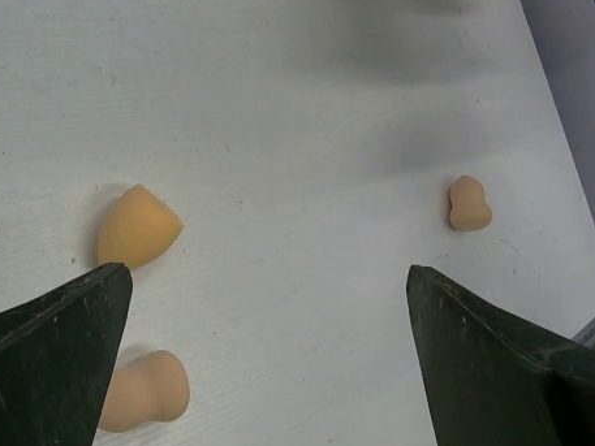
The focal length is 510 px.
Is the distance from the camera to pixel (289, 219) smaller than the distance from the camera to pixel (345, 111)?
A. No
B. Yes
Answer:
B. Yes
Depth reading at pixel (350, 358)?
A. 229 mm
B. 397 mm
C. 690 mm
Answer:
B. 397 mm
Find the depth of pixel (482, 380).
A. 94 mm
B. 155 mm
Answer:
A. 94 mm
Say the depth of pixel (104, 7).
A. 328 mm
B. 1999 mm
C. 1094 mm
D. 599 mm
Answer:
A. 328 mm
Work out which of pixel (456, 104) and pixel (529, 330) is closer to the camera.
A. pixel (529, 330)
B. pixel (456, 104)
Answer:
A. pixel (529, 330)
